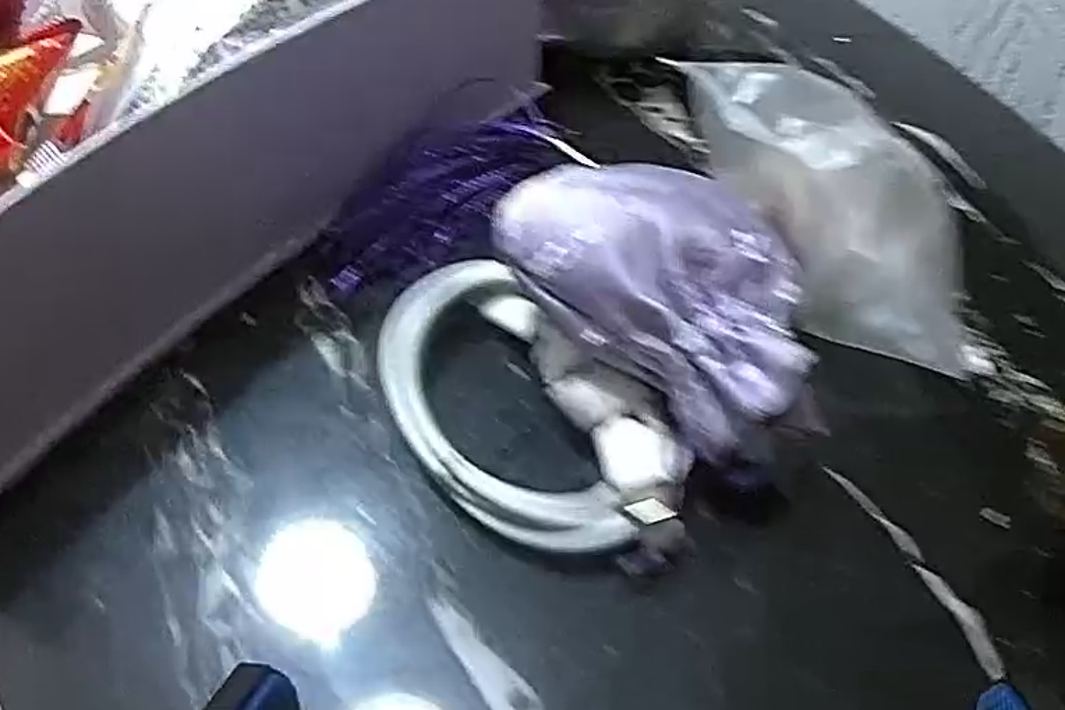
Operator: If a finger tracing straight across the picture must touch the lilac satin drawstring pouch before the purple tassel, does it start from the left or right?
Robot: right
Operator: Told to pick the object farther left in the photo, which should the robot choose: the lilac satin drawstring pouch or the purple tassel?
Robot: the purple tassel
